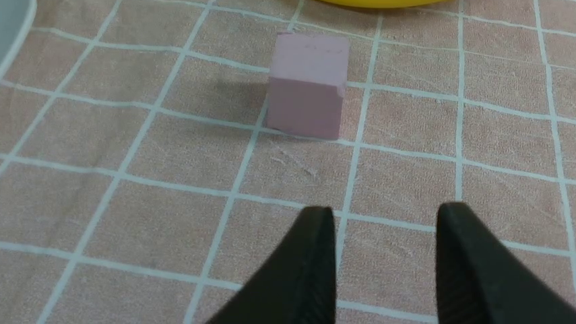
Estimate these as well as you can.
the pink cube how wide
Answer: About 3.3 centimetres.
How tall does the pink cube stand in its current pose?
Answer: About 3.5 centimetres.
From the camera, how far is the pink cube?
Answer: About 27.0 centimetres.
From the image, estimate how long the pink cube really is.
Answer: About 4.8 centimetres.
